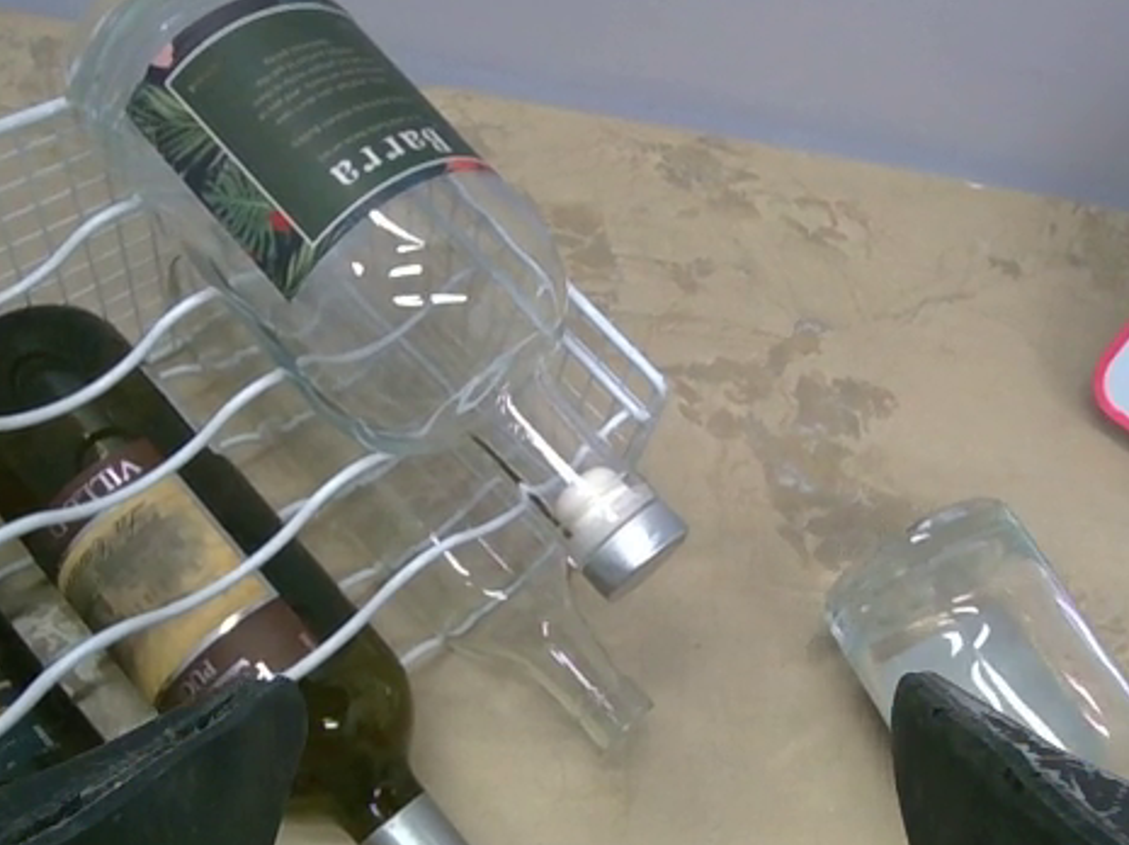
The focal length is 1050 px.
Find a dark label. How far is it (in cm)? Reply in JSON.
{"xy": [282, 112], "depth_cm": 29.2}
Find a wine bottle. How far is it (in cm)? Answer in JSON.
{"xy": [132, 559], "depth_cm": 34.1}
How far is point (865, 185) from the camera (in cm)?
65.1
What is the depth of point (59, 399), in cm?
36.3
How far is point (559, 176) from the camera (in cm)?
58.5
